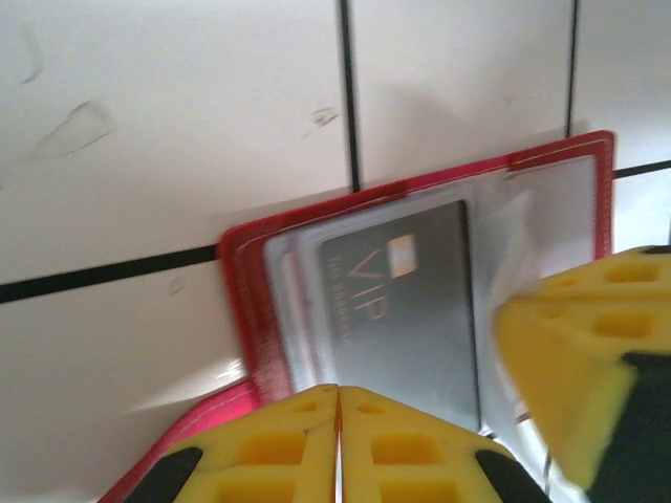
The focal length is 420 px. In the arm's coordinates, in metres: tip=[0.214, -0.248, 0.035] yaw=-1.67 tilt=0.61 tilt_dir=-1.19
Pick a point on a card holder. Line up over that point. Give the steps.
Card holder: at (243, 284)
Going straight down, the gripper lands at: (293, 365)
Offset right in the image: about -0.012 m
Offset up in the image: about 0.024 m
Image right, in the arm's axes = (cos(yaw), sin(yaw)) = (cos(-1.67), sin(-1.67)) = (-0.099, -0.995)
Image up, in the arm's axes = (-sin(yaw), cos(yaw)) = (0.995, -0.099)
Move = offset right * image right + offset up * image up = -0.012 * (-0.099, -0.995) + 0.024 * (0.995, -0.099) = (0.025, 0.010) m
Target = tip + move = (0.214, -0.248) + (0.025, 0.010) = (0.239, -0.238) m
Distance to move = sqrt(0.025^2 + 0.010^2) = 0.027 m
Lined up to begin with (within 0.02 m)? 0.027 >= 0.02, so no
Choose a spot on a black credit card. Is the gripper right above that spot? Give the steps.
Black credit card: at (404, 305)
Going straight down, the gripper lands at: (293, 365)
Offset right in the image: about 0.037 m
Offset up in the image: about 0.011 m
Image right, in the arm's axes = (cos(yaw), sin(yaw)) = (cos(-1.67), sin(-1.67)) = (-0.099, -0.995)
Image up, in the arm's axes = (-sin(yaw), cos(yaw)) = (0.995, -0.099)
Move = offset right * image right + offset up * image up = 0.037 * (-0.099, -0.995) + 0.011 * (0.995, -0.099) = (0.007, -0.038) m
Target = tip + move = (0.214, -0.248) + (0.007, -0.038) = (0.221, -0.286) m
Distance to move = sqrt(0.007^2 + (-0.038)^2) = 0.039 m
Lined up (within 0.02 m)? 0.039 >= 0.02, so no
